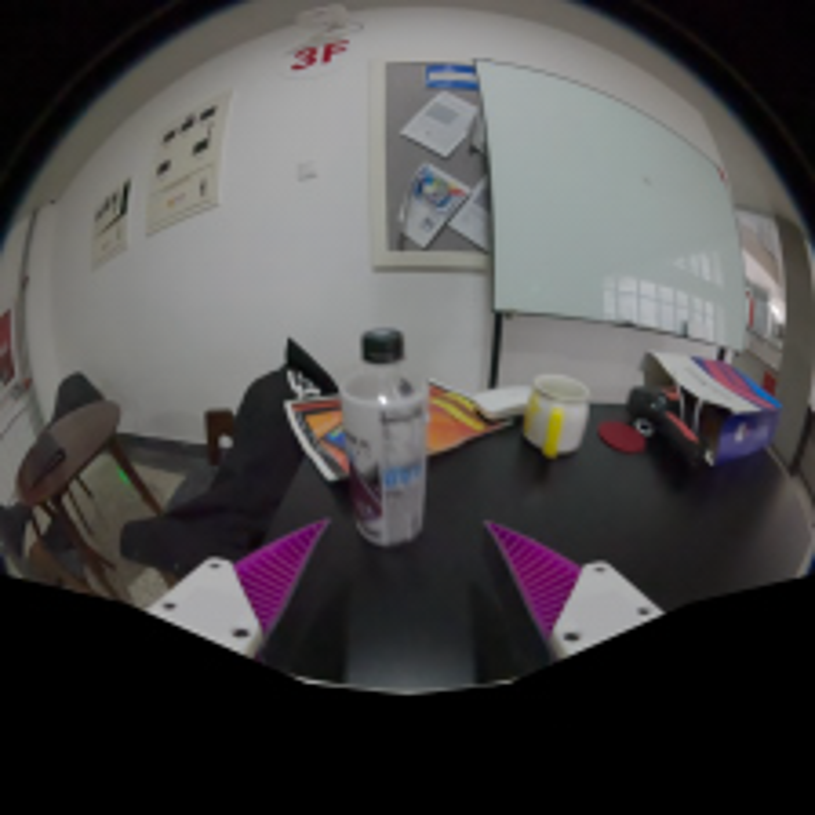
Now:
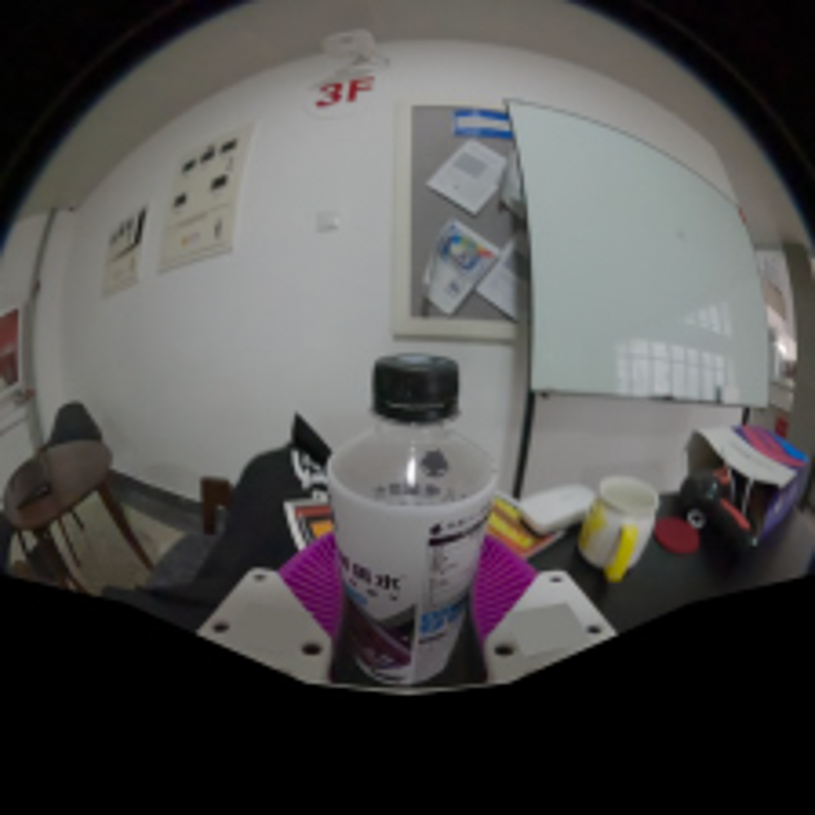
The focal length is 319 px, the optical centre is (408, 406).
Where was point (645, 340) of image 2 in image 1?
[604, 270]
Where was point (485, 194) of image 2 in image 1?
[456, 139]
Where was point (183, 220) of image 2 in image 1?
[168, 184]
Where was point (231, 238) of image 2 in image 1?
[215, 194]
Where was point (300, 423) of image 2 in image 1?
[292, 346]
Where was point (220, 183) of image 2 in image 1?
[201, 147]
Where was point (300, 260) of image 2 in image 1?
[282, 207]
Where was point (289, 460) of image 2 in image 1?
[285, 378]
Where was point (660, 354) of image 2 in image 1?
[619, 284]
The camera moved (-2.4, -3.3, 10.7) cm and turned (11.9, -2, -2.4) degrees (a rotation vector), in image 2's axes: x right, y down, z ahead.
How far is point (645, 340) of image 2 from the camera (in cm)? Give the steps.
Same point in image 1: (604, 270)
Lens distortion: too large to triangulate
Depth by eye ≈ 61.5 cm
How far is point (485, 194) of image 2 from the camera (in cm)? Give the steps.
Same point in image 1: (456, 139)
Lens distortion: too large to triangulate
Depth by eye ≈ 92.9 cm
